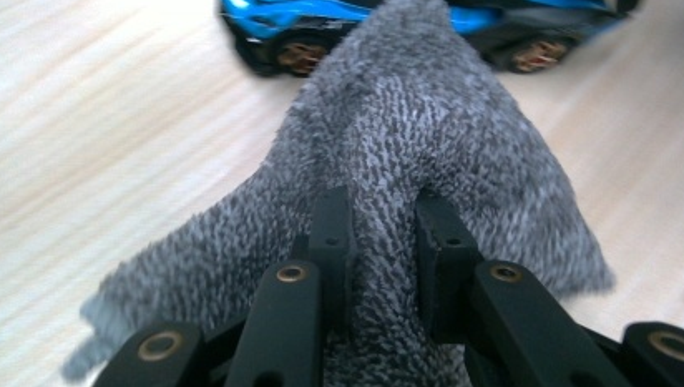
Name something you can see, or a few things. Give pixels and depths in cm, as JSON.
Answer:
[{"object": "grey cloth", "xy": [424, 153], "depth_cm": 8.5}, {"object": "blue toy car", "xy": [276, 20], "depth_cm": 12.3}]

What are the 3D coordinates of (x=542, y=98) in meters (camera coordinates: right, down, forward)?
(0.082, -0.039, 0.147)

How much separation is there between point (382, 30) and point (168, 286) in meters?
0.083

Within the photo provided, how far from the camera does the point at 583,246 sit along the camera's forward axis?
3.54 inches

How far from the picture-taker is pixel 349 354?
7.6 centimetres

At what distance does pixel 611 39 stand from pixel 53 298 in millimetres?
238

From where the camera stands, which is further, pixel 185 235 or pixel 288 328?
pixel 185 235

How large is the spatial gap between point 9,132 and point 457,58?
0.150m

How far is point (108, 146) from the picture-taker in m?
0.126

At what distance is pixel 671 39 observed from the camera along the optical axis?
162mm

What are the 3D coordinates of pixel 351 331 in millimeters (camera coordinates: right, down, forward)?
(2, 29, 76)

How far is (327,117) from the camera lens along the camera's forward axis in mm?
92

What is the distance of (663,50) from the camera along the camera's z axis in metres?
0.160

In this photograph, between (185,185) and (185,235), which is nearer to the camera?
(185,235)

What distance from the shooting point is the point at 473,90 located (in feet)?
0.302

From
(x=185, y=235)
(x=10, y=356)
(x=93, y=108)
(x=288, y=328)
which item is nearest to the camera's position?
(x=288, y=328)

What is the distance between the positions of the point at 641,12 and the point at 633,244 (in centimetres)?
11.2

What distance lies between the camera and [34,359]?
0.346 feet
